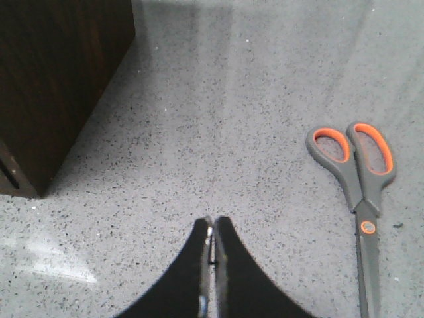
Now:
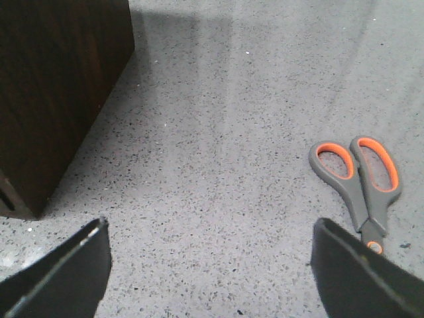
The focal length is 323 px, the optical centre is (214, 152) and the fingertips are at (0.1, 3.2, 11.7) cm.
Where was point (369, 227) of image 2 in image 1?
[363, 208]
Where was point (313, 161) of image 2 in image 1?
[310, 146]
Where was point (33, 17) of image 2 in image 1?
[38, 0]
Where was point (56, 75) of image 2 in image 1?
[60, 58]
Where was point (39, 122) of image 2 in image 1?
[43, 103]
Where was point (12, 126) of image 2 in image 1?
[18, 105]
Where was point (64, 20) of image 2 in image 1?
[67, 4]
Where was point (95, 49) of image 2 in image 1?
[97, 34]
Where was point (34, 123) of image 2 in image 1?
[39, 104]
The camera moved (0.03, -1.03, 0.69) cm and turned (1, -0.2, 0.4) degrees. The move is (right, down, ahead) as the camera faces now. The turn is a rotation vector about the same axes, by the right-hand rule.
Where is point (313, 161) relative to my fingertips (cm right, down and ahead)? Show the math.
Match in image 1: (310, 146)
Lens distortion: small, but there's too little parallax to triangulate reliably
Depth by eye: about 30.1 cm
Right of the camera = (x - centre x) * depth / focal length = (313 - 214) * 30.1 / 323 = 9.2 cm
Down from the camera = (y - centre y) * depth / focal length = (161 - 152) * 30.1 / 323 = 0.8 cm
From the fingertips = (right, down, depth) - fingertips = (9.2, 0.8, 30.1) - (0.1, 3.2, 11.7) = (9.1, -2.4, 18.4) cm
Between the fingers? no
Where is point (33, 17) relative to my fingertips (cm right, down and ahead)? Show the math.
Match in image 1: (38, 0)
Lens distortion: small
With the camera's turn undone = (38, 0) rotated by (-1, 0.2, -0.4) degrees = (40, 8)
Disparity in y = 8 - 17 = -9 px, too small to triangulate
Depth by eye: about 21.7 cm
Right of the camera: about -12.0 cm
Down from the camera: about -8.9 cm
From the fingertips = (right, down, depth) - fingertips = (-12.0, -8.9, 21.7) - (0.1, 3.2, 11.7) = (-12.1, -12.1, 10.0) cm
Between the fingers? no
